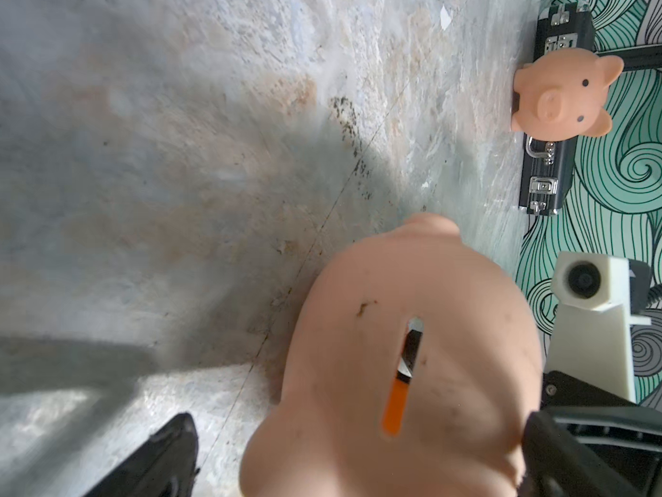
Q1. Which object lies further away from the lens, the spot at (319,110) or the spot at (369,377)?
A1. The spot at (319,110)

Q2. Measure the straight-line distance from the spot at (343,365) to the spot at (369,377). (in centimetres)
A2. 0.9 cm

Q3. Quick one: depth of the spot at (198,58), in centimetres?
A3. 10.5 cm

